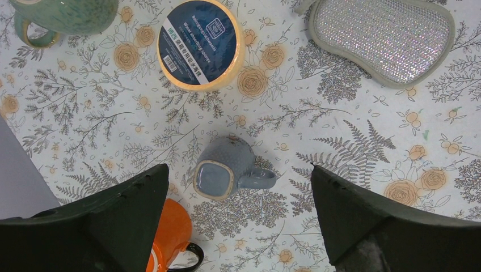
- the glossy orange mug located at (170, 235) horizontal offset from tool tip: 8.9 centimeters to the left
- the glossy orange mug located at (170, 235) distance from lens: 31.2 centimeters
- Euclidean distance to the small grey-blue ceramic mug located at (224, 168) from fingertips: 10.2 centimeters
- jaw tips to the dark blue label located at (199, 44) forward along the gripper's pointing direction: 18.4 centimeters
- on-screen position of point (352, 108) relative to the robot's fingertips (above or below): above
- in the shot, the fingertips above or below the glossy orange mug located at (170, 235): above
